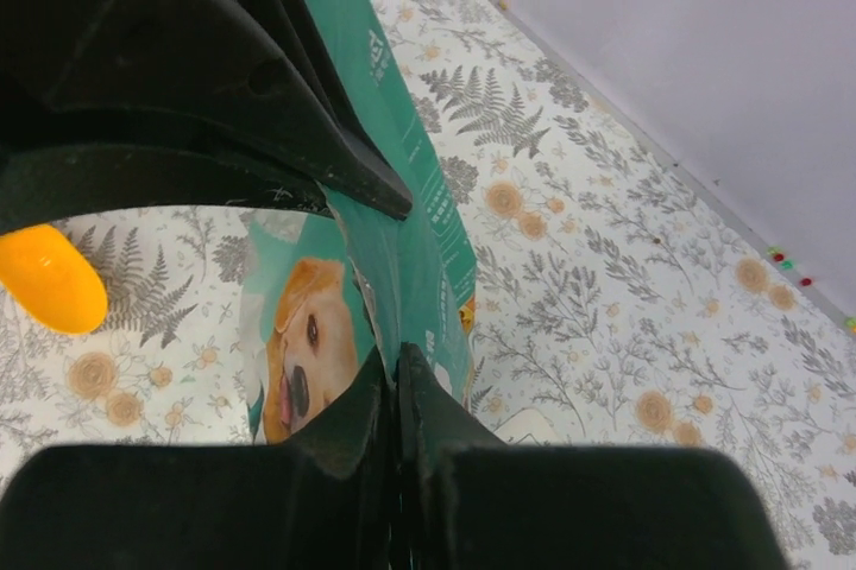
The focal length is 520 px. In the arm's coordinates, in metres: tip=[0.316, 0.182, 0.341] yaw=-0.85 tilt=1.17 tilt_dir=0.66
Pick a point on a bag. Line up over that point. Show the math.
Bag: pixel (389, 260)
Where the gripper would land: (349, 417)
Offset right in the image ~ -0.002 m
Offset up in the image ~ 0.027 m
Image right, in the arm's axes = (cos(yaw), sin(yaw)) = (cos(-0.85), sin(-0.85)) = (0.660, -0.751)
Image up, in the arm's axes = (-sin(yaw), cos(yaw)) = (0.751, 0.660)
Move = offset right * image right + offset up * image up = -0.002 * (0.660, -0.751) + 0.027 * (0.751, 0.660) = (0.019, 0.019) m
Goal = tip + move = (0.316, 0.182) + (0.019, 0.019) = (0.335, 0.201) m
Distance to move = sqrt(0.019**2 + 0.019**2) = 0.027 m
Lined up already (within 0.02 m)? 0.027 >= 0.02, so no
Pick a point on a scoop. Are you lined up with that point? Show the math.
Scoop: pixel (46, 273)
Where the gripper would land: (349, 417)
Offset right in the image ~ -0.270 m
Offset up in the image ~ 0.119 m
Image right, in the arm's axes = (cos(yaw), sin(yaw)) = (cos(-0.85), sin(-0.85)) = (0.660, -0.751)
Image up, in the arm's axes = (-sin(yaw), cos(yaw)) = (0.751, 0.660)
Move = offset right * image right + offset up * image up = -0.270 * (0.660, -0.751) + 0.119 * (0.751, 0.660) = (-0.089, 0.281) m
Goal = tip + move = (0.316, 0.182) + (-0.089, 0.281) = (0.227, 0.463) m
Distance to move = sqrt((-0.089)**2 + 0.281**2) = 0.295 m
Lined up (within 0.02 m)? 0.295 >= 0.02, so no
